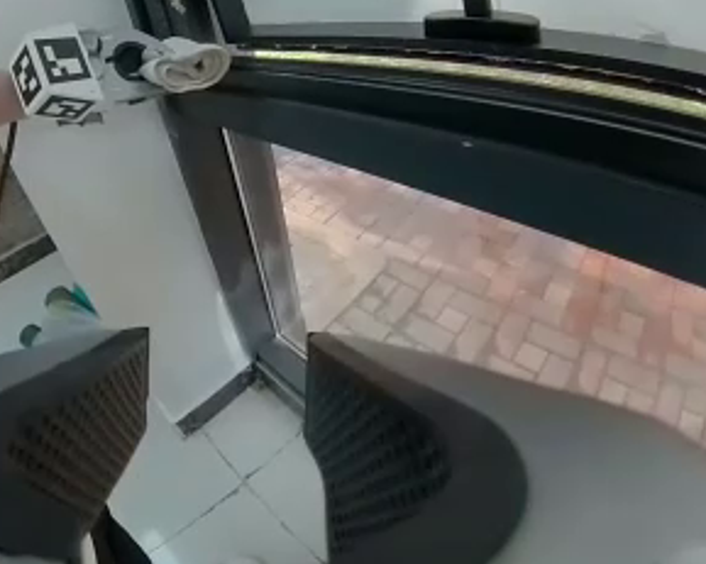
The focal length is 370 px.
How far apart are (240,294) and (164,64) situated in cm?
59.7

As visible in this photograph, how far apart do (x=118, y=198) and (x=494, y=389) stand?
0.631 m

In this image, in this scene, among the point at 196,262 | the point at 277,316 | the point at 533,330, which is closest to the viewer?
the point at 196,262

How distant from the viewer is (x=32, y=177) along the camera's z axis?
1.323 ft

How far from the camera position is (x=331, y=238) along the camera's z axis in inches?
62.01

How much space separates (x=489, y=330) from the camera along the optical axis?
1.285m

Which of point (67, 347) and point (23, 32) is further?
point (23, 32)

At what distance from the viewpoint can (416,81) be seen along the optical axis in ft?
0.860

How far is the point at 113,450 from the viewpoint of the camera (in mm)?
87

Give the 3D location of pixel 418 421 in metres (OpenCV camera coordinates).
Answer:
(0.013, 0.026, 0.074)

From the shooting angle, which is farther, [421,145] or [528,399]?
[421,145]

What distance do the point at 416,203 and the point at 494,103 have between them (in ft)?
4.847

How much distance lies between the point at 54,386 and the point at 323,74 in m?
0.321

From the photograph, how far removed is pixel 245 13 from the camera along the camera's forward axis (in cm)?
43.5

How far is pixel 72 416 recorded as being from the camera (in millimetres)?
66

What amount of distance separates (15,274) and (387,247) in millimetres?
1718

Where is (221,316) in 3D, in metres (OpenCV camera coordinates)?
(-0.304, 0.092, 0.859)

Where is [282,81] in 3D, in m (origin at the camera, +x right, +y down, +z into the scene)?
(-0.063, -0.198, 0.327)

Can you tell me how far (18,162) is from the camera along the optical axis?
1.231ft

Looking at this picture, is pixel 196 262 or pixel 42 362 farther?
pixel 196 262

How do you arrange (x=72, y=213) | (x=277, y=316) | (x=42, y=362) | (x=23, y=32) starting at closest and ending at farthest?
(x=42, y=362), (x=23, y=32), (x=72, y=213), (x=277, y=316)

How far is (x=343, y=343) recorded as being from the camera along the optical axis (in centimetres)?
10.3

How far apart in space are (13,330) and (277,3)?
1.587 meters
